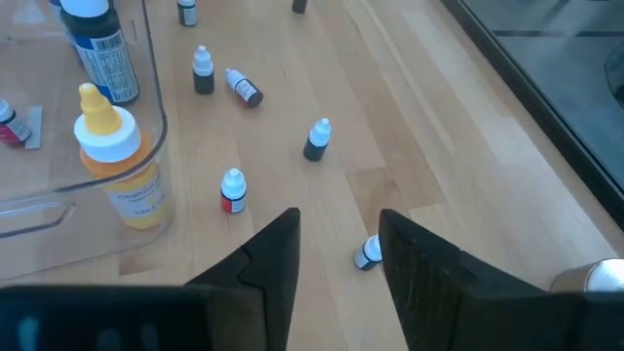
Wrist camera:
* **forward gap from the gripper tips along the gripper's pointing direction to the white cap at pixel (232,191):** 4.4 inches
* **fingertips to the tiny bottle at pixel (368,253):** 5.3 inches
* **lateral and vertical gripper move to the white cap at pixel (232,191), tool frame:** left by 2.7 inches / down by 1.4 inches
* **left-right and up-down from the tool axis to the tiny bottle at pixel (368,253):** right by 1.2 inches / down by 3.2 inches
